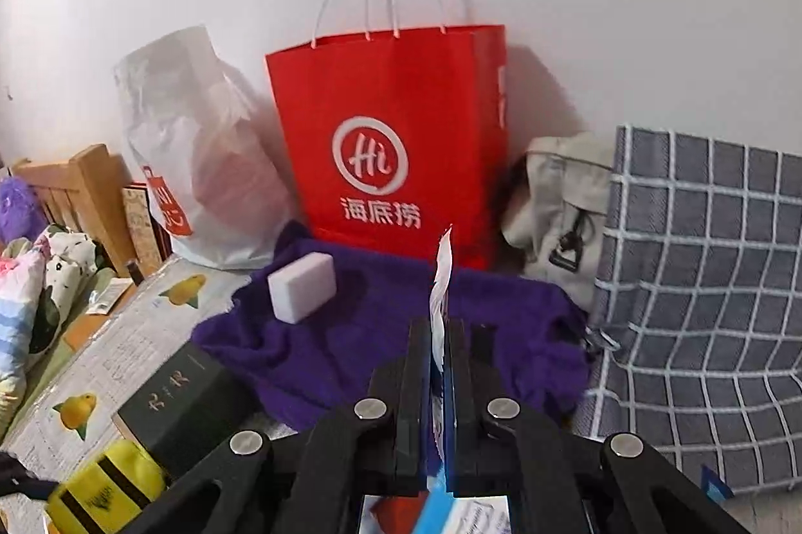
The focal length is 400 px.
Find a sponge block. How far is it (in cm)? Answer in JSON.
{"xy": [305, 283], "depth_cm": 39.7}
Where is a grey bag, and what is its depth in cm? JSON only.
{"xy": [555, 222], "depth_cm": 38.4}
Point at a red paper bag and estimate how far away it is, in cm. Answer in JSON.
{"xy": [394, 123], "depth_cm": 36.2}
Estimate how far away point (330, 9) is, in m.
0.439
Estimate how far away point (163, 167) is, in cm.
38.2
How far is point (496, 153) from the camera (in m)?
0.404
